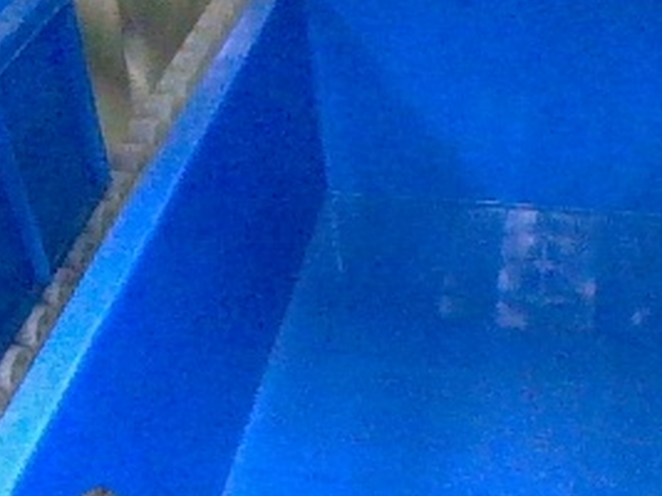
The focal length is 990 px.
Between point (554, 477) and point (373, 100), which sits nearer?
point (554, 477)

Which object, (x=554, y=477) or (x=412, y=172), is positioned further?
(x=412, y=172)

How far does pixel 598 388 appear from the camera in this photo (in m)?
0.552

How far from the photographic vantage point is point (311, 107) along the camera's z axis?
68.1 centimetres

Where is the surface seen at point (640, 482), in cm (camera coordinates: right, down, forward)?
(16.0, 12.1, 49.4)

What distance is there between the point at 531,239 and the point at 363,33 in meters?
0.177

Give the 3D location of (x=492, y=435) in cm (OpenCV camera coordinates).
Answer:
(8.8, 10.2, 53.0)

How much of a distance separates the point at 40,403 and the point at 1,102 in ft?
0.891

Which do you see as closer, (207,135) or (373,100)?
(207,135)

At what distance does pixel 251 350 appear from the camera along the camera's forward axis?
0.559m

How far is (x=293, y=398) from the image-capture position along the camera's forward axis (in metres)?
0.562

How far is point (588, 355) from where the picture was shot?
57.3 centimetres

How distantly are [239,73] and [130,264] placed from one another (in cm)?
17.8

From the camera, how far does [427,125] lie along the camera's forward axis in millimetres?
682

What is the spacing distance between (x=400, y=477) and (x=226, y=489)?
0.089m

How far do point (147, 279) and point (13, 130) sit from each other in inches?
8.08

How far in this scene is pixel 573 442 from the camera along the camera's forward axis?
1.706 ft

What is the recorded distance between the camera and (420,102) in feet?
2.213

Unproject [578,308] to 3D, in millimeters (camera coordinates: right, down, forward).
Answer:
(155, 38, 608)

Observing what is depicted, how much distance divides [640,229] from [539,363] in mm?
153

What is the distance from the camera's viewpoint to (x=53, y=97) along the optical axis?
0.622 meters
